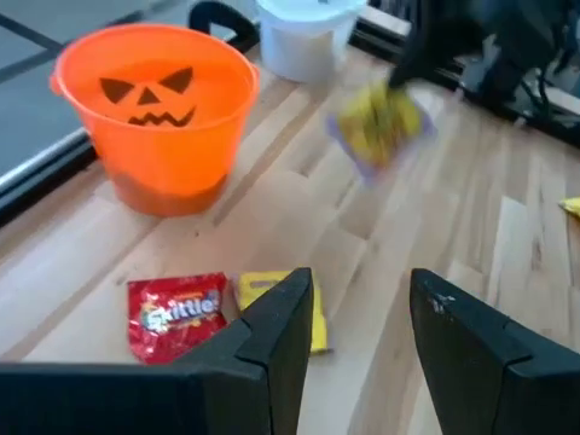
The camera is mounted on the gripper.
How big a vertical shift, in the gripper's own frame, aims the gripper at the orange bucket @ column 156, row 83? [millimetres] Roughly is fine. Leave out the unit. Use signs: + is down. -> -51
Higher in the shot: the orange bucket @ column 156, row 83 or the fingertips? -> the orange bucket @ column 156, row 83
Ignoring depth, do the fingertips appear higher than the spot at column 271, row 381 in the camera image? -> yes
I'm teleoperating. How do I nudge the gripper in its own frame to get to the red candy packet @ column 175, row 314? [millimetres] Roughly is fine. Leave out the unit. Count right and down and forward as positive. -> [-128, 113, 158]
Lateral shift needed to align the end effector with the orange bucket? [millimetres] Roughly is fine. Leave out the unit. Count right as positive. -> -180
